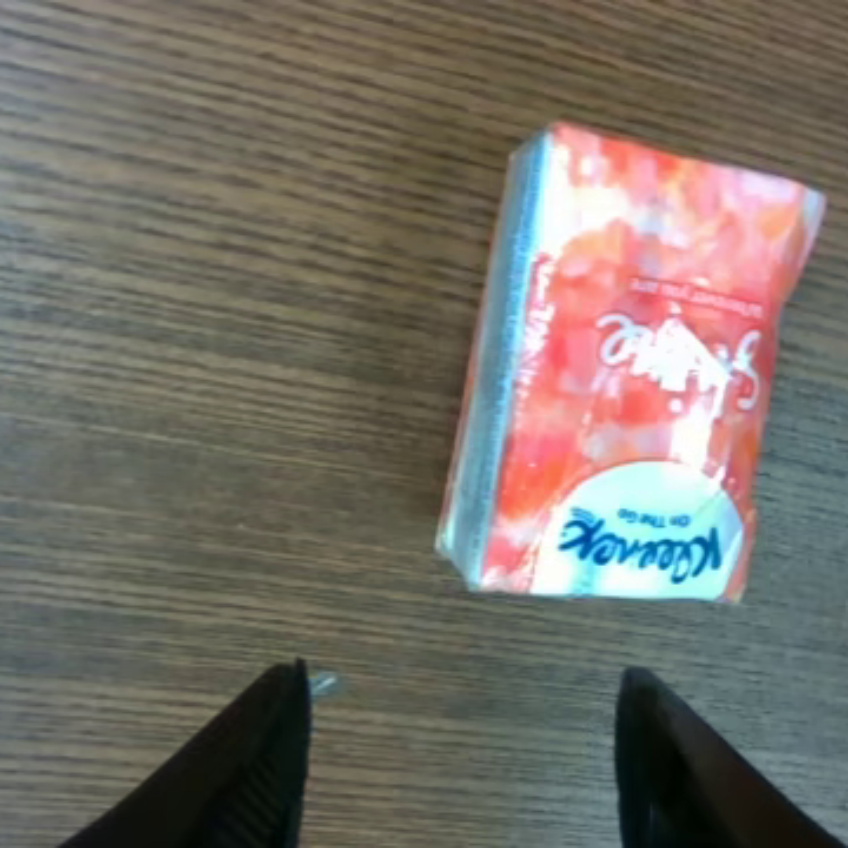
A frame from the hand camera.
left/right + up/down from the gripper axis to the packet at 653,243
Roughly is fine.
The in-plane displacement from the gripper axis to the packet at 653,243 amounts to 0.03 meters to the right and 0.05 meters up.
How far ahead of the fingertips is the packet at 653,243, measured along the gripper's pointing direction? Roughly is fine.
The approach-axis offset between the TCP and the packet at 653,243 is 0.05 meters.
